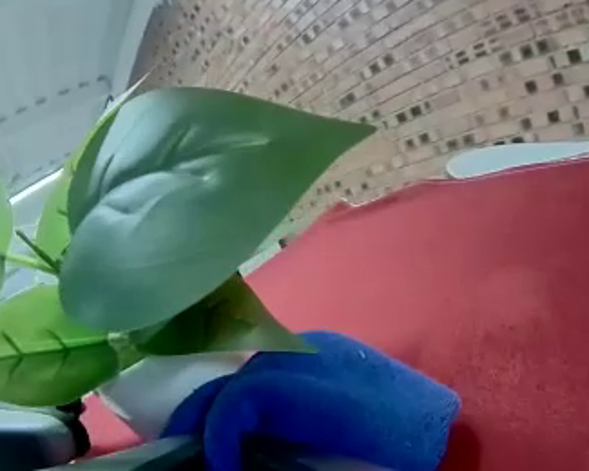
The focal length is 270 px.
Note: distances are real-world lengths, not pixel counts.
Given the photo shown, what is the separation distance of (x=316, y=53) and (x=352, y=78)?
0.31m

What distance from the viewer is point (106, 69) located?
3588 millimetres

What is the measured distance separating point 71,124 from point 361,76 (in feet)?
17.03

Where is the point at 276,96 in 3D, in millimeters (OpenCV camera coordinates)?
(-111, -1129, 2220)

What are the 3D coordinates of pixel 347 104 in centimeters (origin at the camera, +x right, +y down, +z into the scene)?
(37.6, -90.1, 191.6)

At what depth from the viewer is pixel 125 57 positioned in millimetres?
3084

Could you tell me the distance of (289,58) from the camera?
77.85 inches

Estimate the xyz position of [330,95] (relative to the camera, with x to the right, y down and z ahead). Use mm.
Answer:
(276, -986, 1950)

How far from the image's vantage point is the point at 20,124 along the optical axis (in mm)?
2897

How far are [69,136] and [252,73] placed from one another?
464.8 cm

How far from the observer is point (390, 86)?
66.22 inches

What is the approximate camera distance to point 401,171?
1907mm

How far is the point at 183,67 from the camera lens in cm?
263.2

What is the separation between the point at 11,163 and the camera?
3.51 metres

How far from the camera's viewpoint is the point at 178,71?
2699mm
